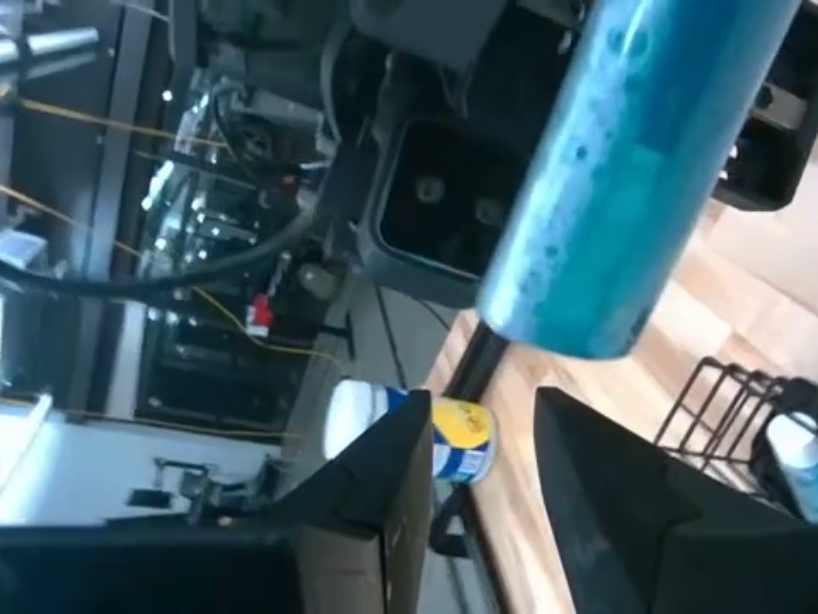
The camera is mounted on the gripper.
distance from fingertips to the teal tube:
6.6 cm
